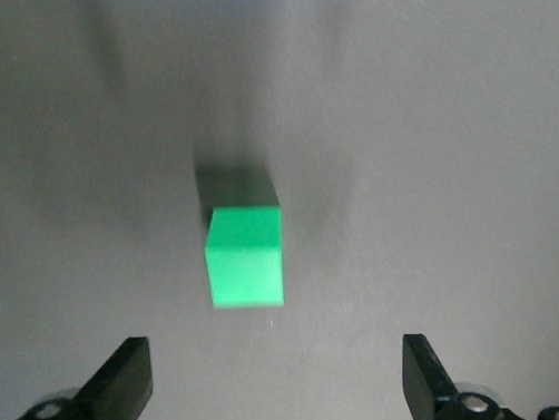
As far as I can tell, pixel column 300, row 100 is 8 inches from the camera.
Measured in 3D, the distance from pixel column 476, row 10 to pixel column 469, row 157 is 3 inches.
Pixel column 341, row 173 sits 8 inches from the camera.
Straight-line distance, pixel column 488, row 52 to pixel column 341, row 173: 3 inches.
The estimated depth of pixel column 476, row 10 from the camera is 7 inches.
The camera sees pixel column 517, row 85 at a depth of 7 inches.
